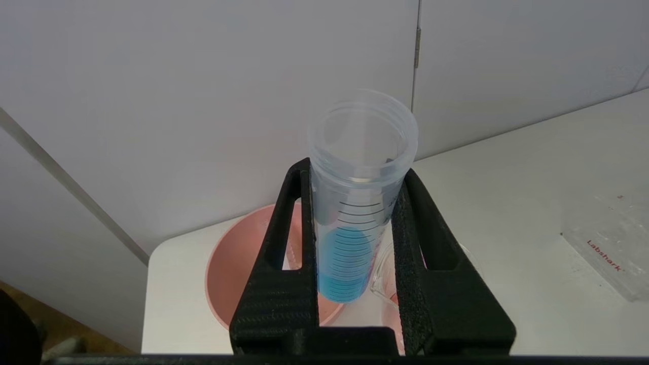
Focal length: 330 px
Quick one: depth of the tube at x=355, y=213? I need it in centimeters.
=> 10.8
The point at x=479, y=95 is how far from the tube at x=355, y=213? I need it in centimeters.
=> 40.8
how far is it the point at x=362, y=225 to the point at x=491, y=78
I need it in centimeters.
=> 40.4
I need to know: is the point at x=217, y=282 over 70 centimetres from the camera? Reply YES or NO.
=> NO
Depth reading at the point at x=606, y=131? I need it in centimeters.
=> 47.7
Please give distance of the point at x=606, y=131 from the point at x=244, y=93. I need it in centimeters.
=> 51.9
Camera distance of the point at x=479, y=95? I need it in centimeters.
=> 43.9
